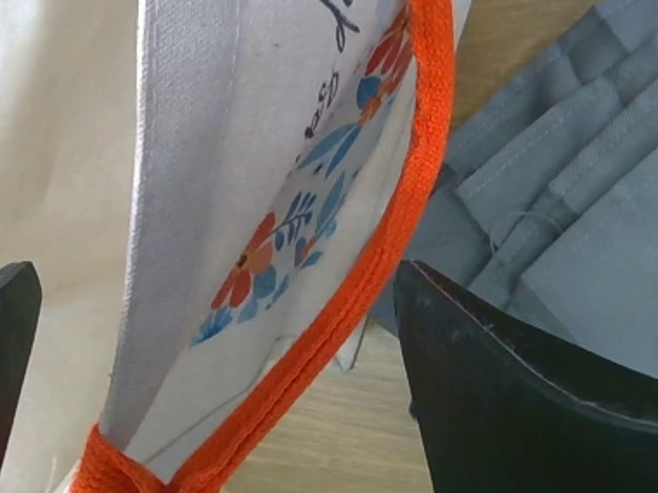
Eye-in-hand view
The side of the gripper that the orange handle near (x=425, y=99) is on is the right.
The remaining forward travel before the fingers are even with the orange handle near (x=425, y=99) is 8.6 centimeters.
